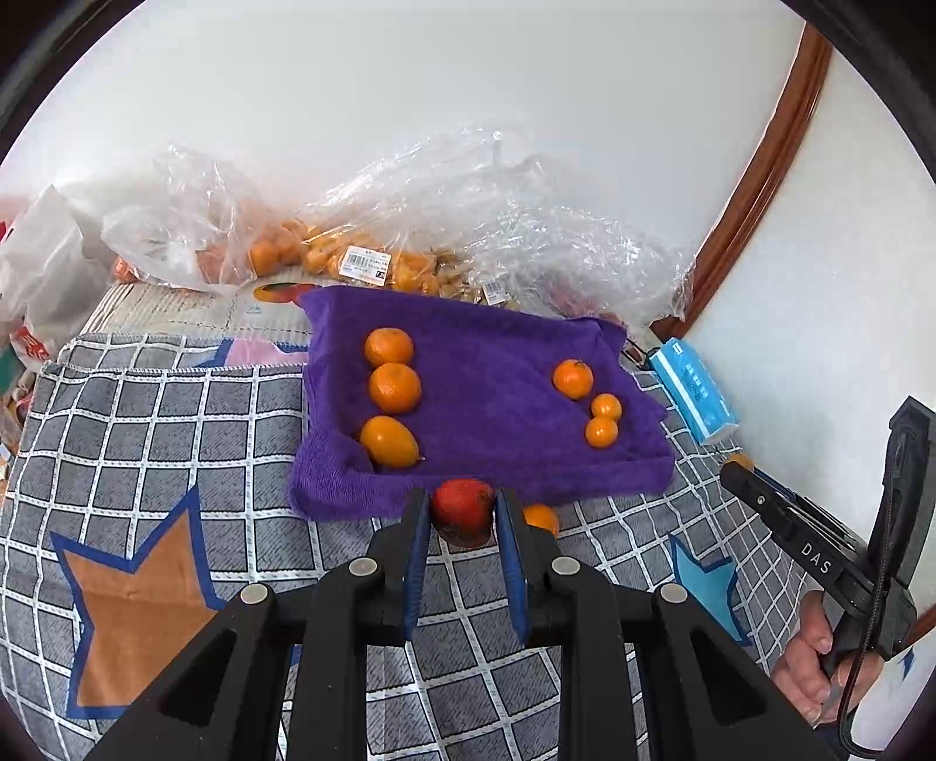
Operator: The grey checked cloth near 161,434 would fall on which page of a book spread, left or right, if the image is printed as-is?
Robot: Left.
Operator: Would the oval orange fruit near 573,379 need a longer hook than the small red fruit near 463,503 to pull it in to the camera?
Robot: Yes.
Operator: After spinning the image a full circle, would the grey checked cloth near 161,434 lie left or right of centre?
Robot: Left.
